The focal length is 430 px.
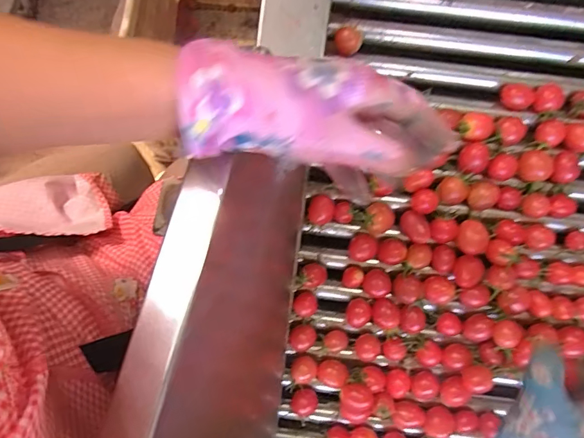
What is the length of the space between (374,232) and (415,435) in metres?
0.209

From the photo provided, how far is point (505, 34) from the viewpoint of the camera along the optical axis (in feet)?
1.333

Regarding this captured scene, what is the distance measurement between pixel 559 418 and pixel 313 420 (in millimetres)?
233

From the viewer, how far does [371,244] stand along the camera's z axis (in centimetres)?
40.6

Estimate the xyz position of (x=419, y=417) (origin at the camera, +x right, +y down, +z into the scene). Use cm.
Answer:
(12.4, 19.2, 41.5)

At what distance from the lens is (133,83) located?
222 millimetres

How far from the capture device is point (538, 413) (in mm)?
272

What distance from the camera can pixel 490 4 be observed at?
0.399 metres

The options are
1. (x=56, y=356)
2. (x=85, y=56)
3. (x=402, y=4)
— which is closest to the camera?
(x=85, y=56)

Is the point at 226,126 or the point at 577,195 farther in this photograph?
the point at 577,195

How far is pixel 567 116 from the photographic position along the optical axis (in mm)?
396

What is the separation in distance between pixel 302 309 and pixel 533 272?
0.221m

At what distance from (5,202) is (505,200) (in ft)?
1.776

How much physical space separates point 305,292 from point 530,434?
0.216 m

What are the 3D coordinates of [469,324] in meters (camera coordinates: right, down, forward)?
(0.170, 0.101, 0.411)

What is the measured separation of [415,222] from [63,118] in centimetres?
30.4

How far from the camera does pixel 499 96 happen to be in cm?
40.3

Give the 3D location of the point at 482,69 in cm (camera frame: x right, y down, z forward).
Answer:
(18.2, -14.3, 40.8)

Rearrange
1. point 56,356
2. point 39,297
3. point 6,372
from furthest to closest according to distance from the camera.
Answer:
point 39,297 > point 56,356 > point 6,372

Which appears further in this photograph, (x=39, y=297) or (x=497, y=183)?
(x=497, y=183)

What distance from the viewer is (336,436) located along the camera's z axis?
16.67 inches

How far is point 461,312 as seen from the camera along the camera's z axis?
42.3 centimetres
